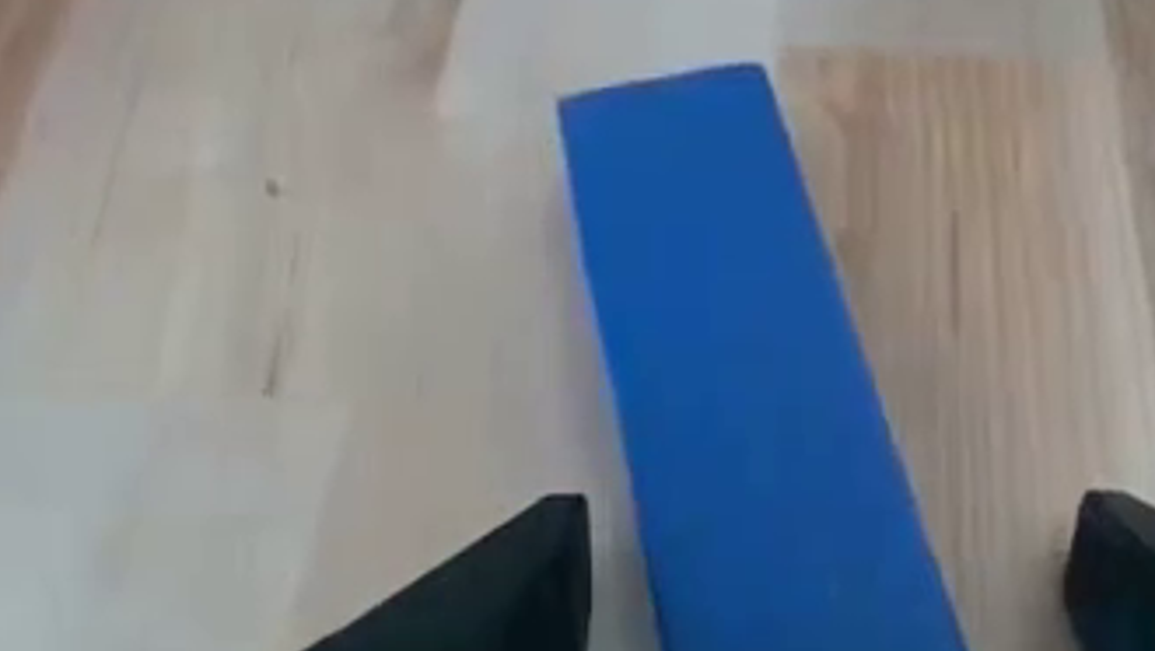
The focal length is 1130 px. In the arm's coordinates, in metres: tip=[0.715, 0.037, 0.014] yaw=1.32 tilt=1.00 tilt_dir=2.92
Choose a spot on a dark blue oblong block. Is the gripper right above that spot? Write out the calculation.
Dark blue oblong block: pixel (813, 649)
Spot straight below the gripper: (829, 543)
Gap right in the image ~ -0.003 m
Gap up in the image ~ -0.013 m
Image right, in the arm's axes = (cos(yaw), sin(yaw)) = (cos(1.32), sin(1.32)) = (0.248, 0.969)
Image up, in the arm's axes = (-sin(yaw), cos(yaw)) = (-0.969, 0.248)
Move = gap right * image right + gap up * image up = -0.003 * (0.248, 0.969) + (-0.013) * (-0.969, 0.248) = (0.012, -0.006) m
Goal = tip + move = (0.715, 0.037) + (0.012, -0.006) = (0.727, 0.031) m
Distance to move = sqrt(0.012**2 + (-0.006)**2) = 0.013 m
Lined up (within 0.02 m)? 0.013 < 0.02, so yes
